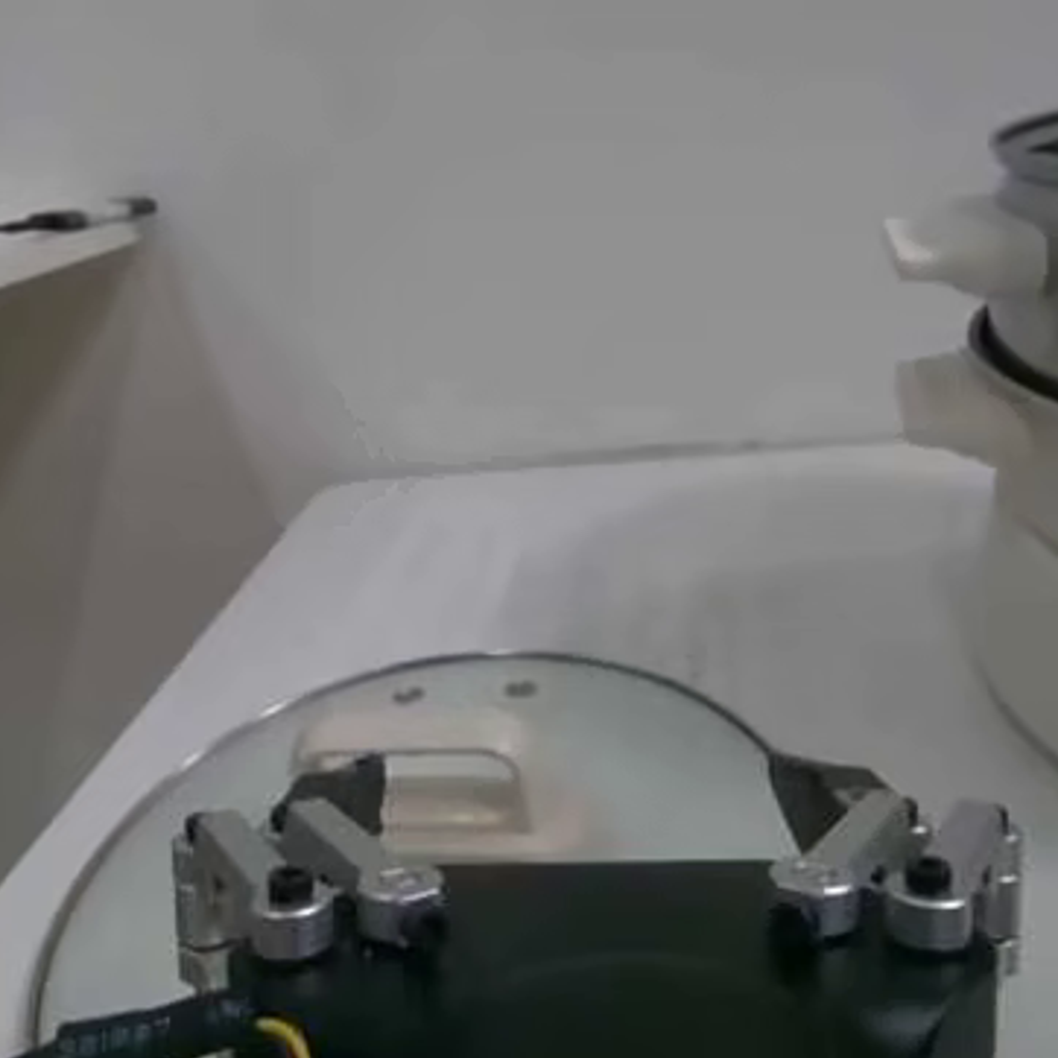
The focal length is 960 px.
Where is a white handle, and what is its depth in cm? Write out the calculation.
Position in the image: (965, 244)
Edge pixels: (889, 246), (1044, 246)
Span in the image = 1044 - 889 = 155 px
Actual span ≈ 4.8 cm
Depth = focal length * actual span / span in the image = 960 * 4.8 / 155 = 29.7 cm
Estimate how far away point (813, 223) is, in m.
0.628
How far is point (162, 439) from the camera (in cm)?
74.8
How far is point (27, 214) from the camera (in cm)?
69.1
